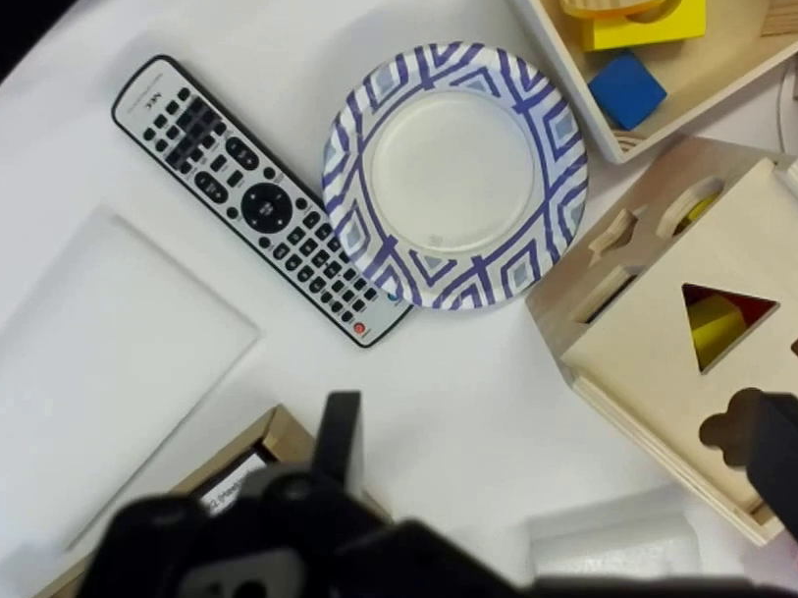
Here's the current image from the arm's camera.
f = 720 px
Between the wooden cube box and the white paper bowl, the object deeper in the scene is the white paper bowl.
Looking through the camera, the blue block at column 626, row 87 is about 40.1 cm away.
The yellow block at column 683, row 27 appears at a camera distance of 38.6 cm.
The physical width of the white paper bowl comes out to 14.8 cm.
